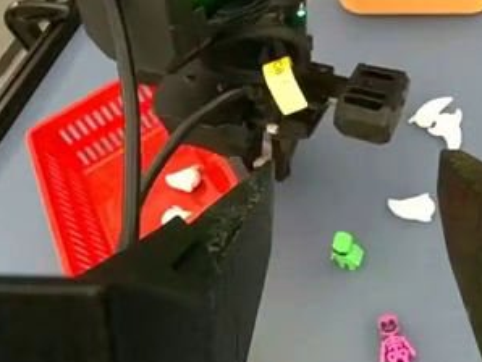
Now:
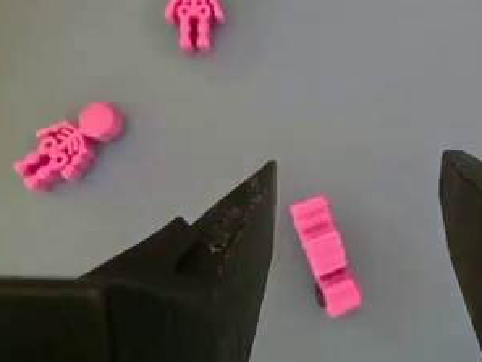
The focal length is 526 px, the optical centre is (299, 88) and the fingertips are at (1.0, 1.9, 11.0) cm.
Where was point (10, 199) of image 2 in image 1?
out of view
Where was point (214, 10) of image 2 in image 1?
[409, 350]
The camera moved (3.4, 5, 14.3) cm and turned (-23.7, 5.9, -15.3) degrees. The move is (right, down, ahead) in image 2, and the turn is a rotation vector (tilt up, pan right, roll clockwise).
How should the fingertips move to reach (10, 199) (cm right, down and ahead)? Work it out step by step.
Match in image 1: out of view, so can't triangulate
Depth ≈ 16.6 cm
Right of the camera = (x − centre x) × depth ÷ focal length = (10 − 299) × 16.6 ÷ 526 = -9.1 cm
Down from the camera = (y − centre y) × depth ÷ focal length = (199 − 88) × 16.6 ÷ 526 = 3.5 cm
Offset = (right, down, depth) − fingertips = (-9.1, 3.5, 16.6) − (1.0, 1.9, 11.0) = (-10.1, 1.6, 5.6) cm
Between the fingers? no
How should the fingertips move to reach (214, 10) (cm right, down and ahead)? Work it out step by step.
Match in image 1: (409, 350)
Lens distortion: small
Without the rotation = (409, 350) rotated by (23.7, -5.9, 15.3) degrees = (307, 124)
Shift in y = 124 − 10 = 114 px
Pixels from centre = 124 − 88 = 36 px
Depth = (focal length × move down − pixels from centre × move ahead) ÷ shift = (526 × 5 − 36 × 14.3) ÷ 114 = (2630 − 514.8) ÷ 114 = 2115.2 ÷ 114 = 18.6 cm
Right of the camera = (x − centre x) × depth ÷ focal length = (214 − 299) × 18.6 ÷ 526 = -3.0 cm
Down from the camera = (y − centre y) × depth ÷ focal length = (10 − 88) × 18.6 ÷ 526 = -2.8 cm
Offset = (right, down, depth) − fingertips = (-3.0, -2.8, 18.6) − (1.0, 1.9, 11.0) = (-4.0, -4.7, 7.6) cm
Between the fingers? no
